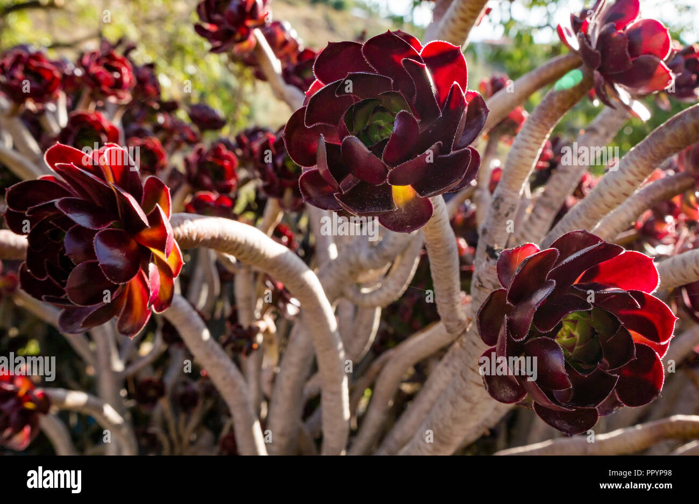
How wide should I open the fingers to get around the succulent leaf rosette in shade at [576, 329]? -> ~16.1 centimetres
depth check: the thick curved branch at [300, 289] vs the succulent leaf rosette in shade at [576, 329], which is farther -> the thick curved branch
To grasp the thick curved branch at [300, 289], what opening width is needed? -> ~2.7 centimetres
